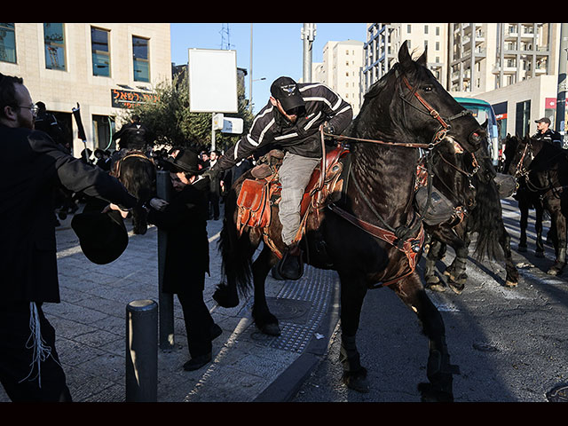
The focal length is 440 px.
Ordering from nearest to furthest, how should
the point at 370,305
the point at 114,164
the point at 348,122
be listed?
the point at 348,122
the point at 370,305
the point at 114,164

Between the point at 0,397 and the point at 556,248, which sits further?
the point at 556,248

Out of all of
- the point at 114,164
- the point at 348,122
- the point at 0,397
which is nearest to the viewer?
the point at 0,397

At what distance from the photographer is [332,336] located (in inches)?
192

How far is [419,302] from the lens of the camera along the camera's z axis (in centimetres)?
372

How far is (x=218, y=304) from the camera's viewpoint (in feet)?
17.8

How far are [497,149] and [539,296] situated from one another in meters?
13.8

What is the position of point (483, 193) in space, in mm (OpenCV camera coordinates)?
(2912, -292, 6461)

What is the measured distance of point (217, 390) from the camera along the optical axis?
3.59m

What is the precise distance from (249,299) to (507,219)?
33.6ft

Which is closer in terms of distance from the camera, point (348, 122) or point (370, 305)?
point (348, 122)

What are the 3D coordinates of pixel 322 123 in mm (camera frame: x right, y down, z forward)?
(377, -870, 4312)

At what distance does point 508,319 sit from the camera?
530 centimetres

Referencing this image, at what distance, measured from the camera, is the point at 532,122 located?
4056 cm

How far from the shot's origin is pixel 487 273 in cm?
745

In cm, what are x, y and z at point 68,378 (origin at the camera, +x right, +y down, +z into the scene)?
(-180, 138, 369)

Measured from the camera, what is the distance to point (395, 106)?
3.49 meters

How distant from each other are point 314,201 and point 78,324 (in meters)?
2.99

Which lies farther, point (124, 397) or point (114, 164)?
point (114, 164)

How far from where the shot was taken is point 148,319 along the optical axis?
2656mm

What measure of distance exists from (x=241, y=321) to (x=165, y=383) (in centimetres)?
163

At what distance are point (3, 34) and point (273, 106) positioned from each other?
67.0 feet

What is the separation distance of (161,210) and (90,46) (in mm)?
22350
